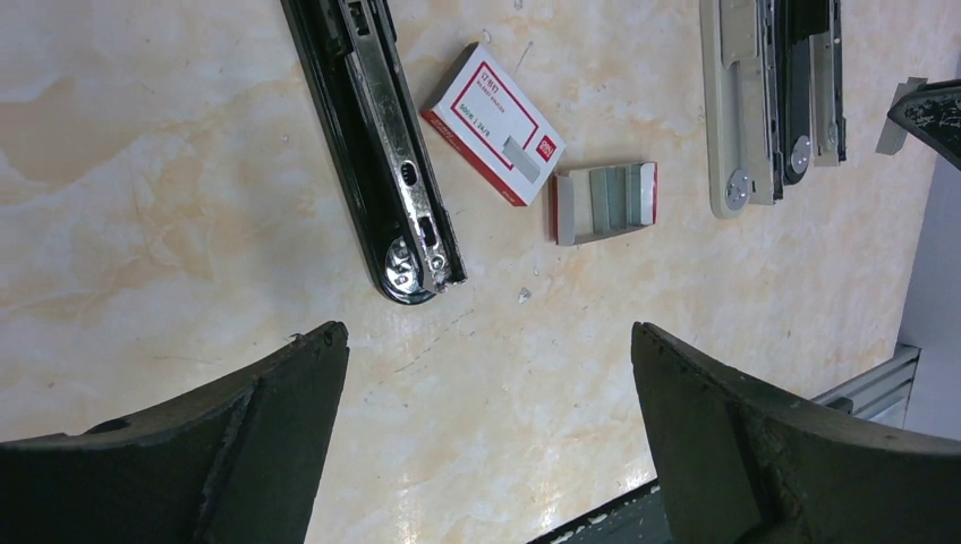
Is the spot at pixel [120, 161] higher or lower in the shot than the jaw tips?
Higher.
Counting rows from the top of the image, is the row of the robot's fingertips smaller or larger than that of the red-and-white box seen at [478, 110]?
Larger.
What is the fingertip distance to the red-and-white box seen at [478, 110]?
11.1 centimeters.
